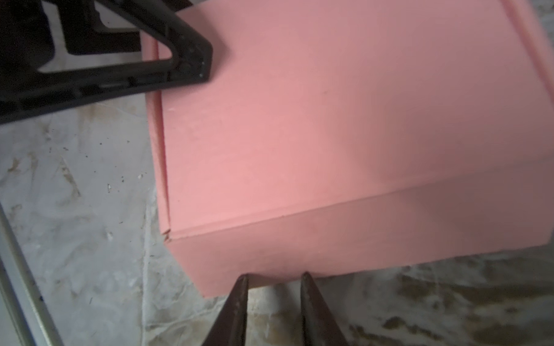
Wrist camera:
Prompt: What is the distance between the camera and the point at (385,324)?
Response: 10 centimetres

Prompt: What depth does the camera see the point at (434,25) at?
Response: 8 centimetres

Prompt: From where this photo was taken, how far away is the point at (211,258)?
Response: 9 centimetres

Prompt: What depth does the camera see the point at (303,267) at?
Response: 9 centimetres

Prompt: Checking: how far is the point at (501,61) from my camera right now?
Response: 7 centimetres

Prompt: How far back from the lens is the point at (379,121)?
Response: 8 centimetres

Prompt: What distance separates the point at (333,85) from the camera?
Response: 8 centimetres

